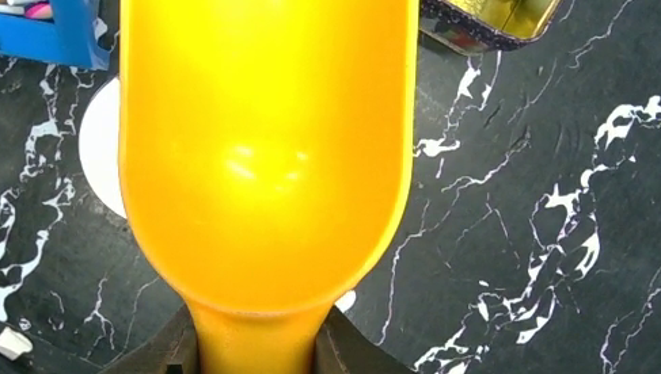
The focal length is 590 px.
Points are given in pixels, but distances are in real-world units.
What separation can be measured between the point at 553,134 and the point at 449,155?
0.060 metres

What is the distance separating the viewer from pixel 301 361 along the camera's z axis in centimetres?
11.3

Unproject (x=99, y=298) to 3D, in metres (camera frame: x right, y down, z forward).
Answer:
(-0.127, 0.062, 0.310)

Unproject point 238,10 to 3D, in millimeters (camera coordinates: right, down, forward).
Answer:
(-20, -38, 130)

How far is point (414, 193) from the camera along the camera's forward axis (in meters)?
0.334

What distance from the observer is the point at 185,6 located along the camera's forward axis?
0.125 metres

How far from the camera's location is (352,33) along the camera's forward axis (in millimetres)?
126

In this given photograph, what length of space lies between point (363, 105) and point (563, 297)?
0.283m

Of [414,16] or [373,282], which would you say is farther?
[373,282]

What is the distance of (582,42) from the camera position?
33.9 cm

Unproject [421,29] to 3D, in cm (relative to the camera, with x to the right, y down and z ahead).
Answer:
(4.6, -8.1, 31.8)

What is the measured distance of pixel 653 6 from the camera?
34.4 cm

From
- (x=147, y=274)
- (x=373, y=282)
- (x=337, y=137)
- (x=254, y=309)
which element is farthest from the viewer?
(x=373, y=282)

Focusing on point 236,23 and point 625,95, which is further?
point 625,95

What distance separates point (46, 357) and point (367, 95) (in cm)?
28.1

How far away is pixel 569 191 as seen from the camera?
1.152ft

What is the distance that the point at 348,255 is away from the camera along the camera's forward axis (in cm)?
11.6

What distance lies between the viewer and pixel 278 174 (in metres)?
0.130

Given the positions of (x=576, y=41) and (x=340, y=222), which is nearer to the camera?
(x=340, y=222)

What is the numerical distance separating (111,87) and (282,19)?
18.4 cm

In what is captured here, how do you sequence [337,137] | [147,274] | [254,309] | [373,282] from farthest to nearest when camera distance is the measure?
1. [373,282]
2. [147,274]
3. [337,137]
4. [254,309]

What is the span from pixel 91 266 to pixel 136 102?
21.6cm

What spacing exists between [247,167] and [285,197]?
11mm
